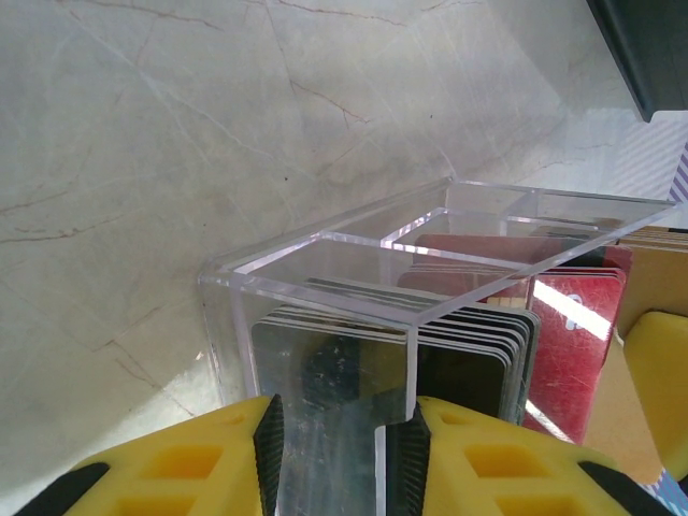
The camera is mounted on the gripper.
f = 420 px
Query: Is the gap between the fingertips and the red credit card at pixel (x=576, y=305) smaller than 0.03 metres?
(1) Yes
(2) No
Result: (2)
